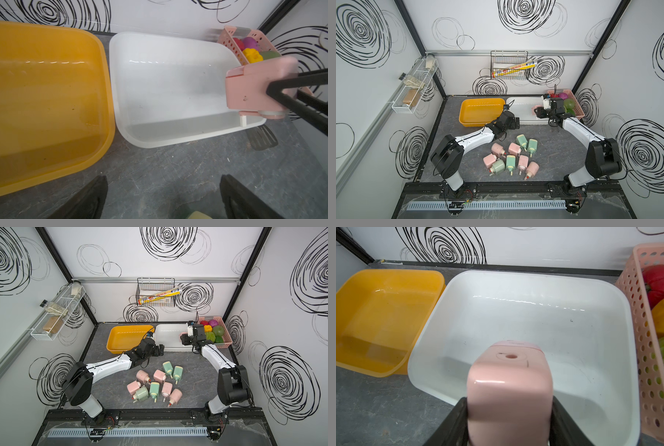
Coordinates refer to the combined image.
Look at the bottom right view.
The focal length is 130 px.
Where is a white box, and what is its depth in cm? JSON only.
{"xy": [526, 277], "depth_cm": 27.1}
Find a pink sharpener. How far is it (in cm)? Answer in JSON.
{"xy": [509, 380], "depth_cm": 7.1}
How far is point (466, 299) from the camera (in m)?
0.343
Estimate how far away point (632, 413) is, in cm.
15.1
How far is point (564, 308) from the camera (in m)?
0.294
